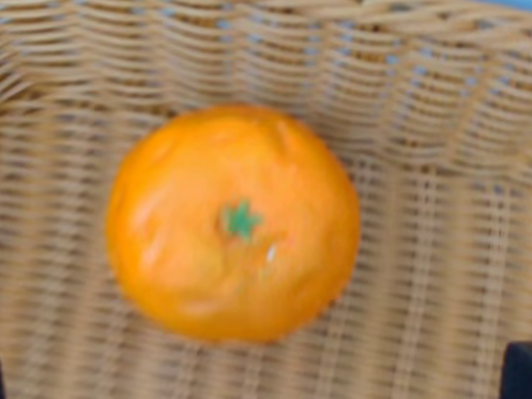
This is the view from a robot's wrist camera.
Q1. The orange seen at column 232, row 218 and the tan basket seen at column 32, row 66: which one is nearer to the camera?
(a) the tan basket (b) the orange
A1. b

Q2. Would you mind estimating how wide the orange seen at column 232, row 218 is?
(a) 7.4 centimetres (b) 4.6 centimetres
A2. a

